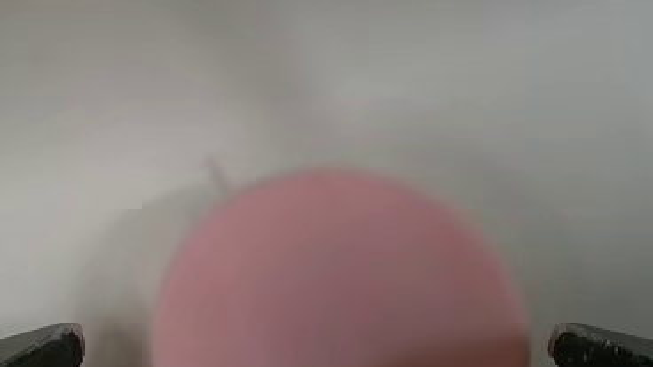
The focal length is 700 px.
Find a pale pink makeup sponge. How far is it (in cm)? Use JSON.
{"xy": [339, 328], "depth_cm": 9.8}
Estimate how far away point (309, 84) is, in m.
0.135
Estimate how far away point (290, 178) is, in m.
0.109
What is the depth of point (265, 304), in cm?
10.0
